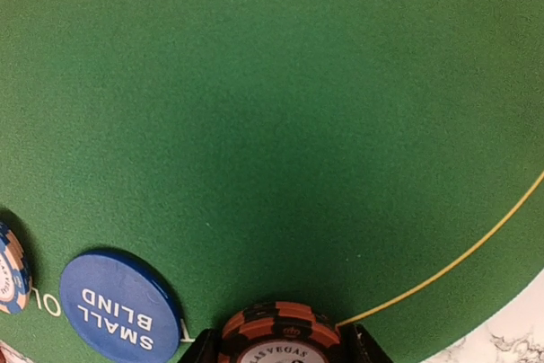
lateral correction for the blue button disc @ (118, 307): left
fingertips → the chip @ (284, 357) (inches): 0.5
